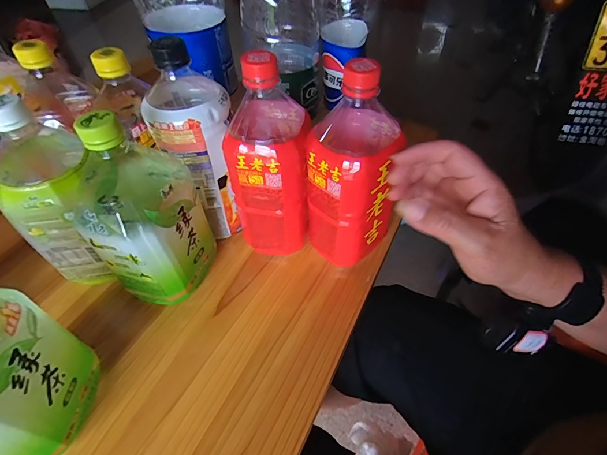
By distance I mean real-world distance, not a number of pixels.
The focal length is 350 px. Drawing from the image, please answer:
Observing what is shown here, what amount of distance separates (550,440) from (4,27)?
2842 mm

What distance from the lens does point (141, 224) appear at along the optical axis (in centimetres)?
28.7

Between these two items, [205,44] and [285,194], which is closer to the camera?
[285,194]

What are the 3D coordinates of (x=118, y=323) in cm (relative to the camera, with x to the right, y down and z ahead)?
(-24.9, 12.9, 47.8)

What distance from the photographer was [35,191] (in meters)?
0.301

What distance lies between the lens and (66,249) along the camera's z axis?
1.154 feet

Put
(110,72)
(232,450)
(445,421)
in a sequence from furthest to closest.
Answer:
1. (445,421)
2. (110,72)
3. (232,450)

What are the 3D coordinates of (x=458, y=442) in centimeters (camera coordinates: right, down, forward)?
(17.5, 24.2, 38.2)

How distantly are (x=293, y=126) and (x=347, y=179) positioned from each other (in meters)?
0.125

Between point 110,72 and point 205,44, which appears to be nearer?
point 110,72

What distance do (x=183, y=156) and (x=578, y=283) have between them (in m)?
0.359

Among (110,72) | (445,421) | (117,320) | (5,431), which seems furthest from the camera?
(117,320)

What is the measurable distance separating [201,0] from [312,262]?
1.176 ft

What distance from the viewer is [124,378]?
1.120ft

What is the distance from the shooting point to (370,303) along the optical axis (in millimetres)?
464

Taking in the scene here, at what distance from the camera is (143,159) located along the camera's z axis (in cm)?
35.5

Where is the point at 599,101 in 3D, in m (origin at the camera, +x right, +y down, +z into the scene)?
(0.727, -0.309, 0.816)

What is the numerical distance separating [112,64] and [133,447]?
0.350 meters

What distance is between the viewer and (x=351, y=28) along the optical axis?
0.463 metres

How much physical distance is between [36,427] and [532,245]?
37.1 centimetres

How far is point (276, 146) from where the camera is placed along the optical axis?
30.5 cm

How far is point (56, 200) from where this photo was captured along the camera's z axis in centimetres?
30.9

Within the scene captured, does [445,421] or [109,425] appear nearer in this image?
[109,425]
